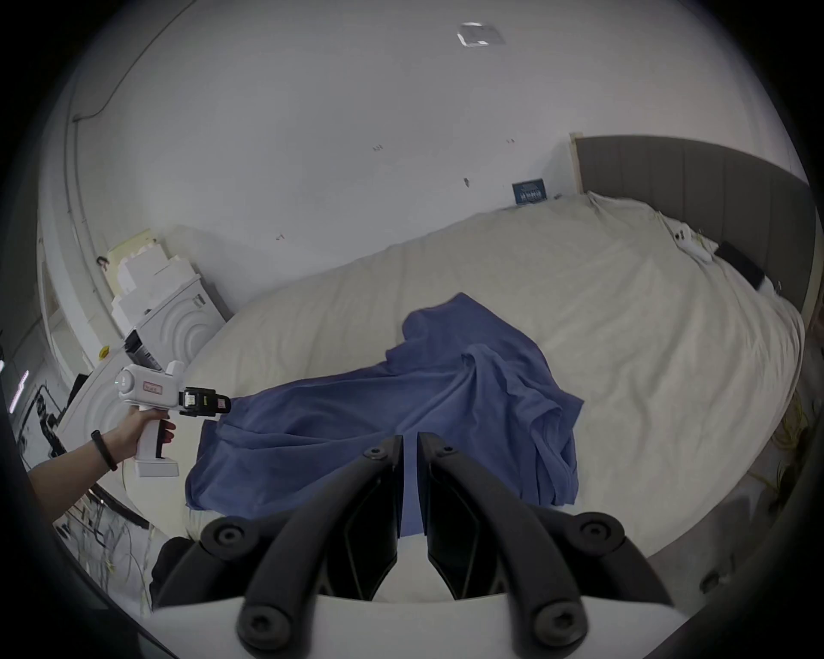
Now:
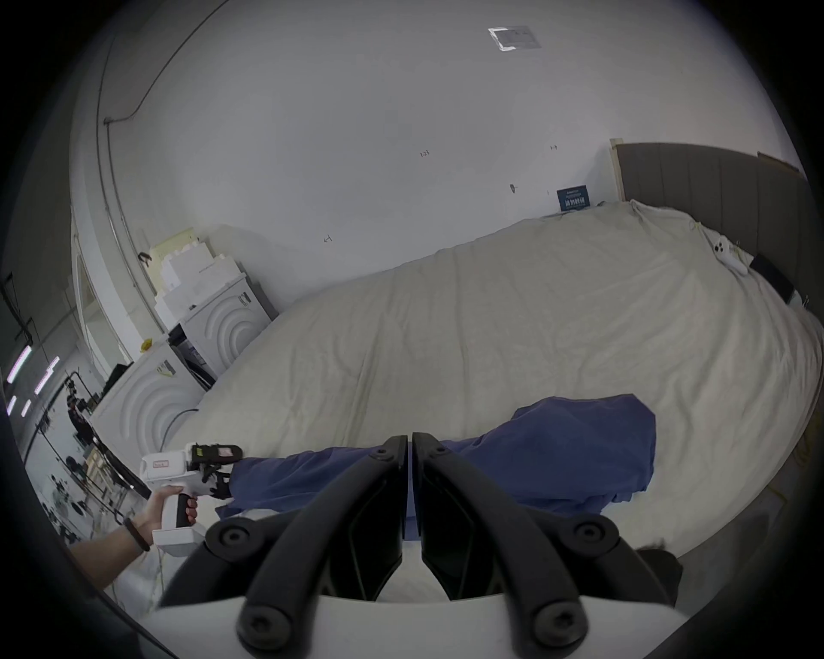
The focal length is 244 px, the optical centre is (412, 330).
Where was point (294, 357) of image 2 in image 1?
[242, 358]
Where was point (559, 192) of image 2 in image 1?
[514, 185]
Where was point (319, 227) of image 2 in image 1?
[271, 225]
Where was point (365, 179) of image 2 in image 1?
[318, 175]
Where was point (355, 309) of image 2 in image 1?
[302, 308]
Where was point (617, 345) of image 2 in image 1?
[564, 334]
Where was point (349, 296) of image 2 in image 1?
[299, 295]
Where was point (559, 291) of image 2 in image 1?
[504, 282]
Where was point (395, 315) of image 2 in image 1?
[338, 312]
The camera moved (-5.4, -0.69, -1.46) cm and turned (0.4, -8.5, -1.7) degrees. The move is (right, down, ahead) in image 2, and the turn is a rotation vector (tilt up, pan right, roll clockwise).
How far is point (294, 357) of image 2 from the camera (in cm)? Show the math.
Match in image 1: (242, 358)
Lens distortion: too large to triangulate
Depth by eye ~ 71.6 cm
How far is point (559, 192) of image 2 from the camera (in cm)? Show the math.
Match in image 1: (514, 185)
Lens distortion: too large to triangulate
Depth by eye ~ 93.3 cm
